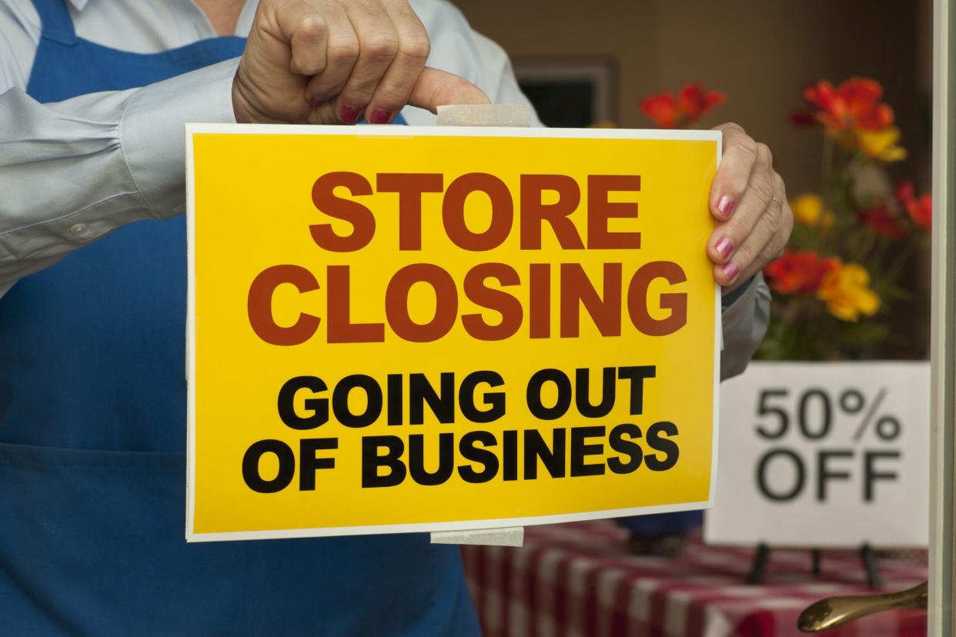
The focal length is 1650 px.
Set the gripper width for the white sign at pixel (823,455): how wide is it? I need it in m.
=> around 0.260 m
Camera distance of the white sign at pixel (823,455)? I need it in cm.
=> around 199.4 cm
